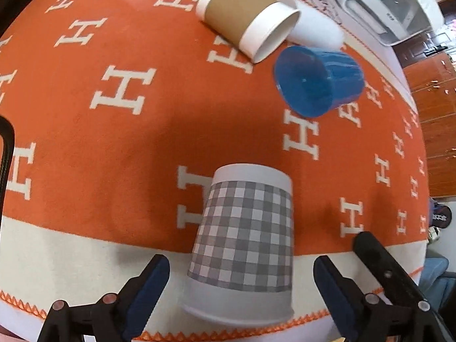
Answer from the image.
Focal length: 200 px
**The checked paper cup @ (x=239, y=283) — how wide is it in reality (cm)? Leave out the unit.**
5.6

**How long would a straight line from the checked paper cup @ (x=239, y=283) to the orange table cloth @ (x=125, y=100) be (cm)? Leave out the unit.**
15.3

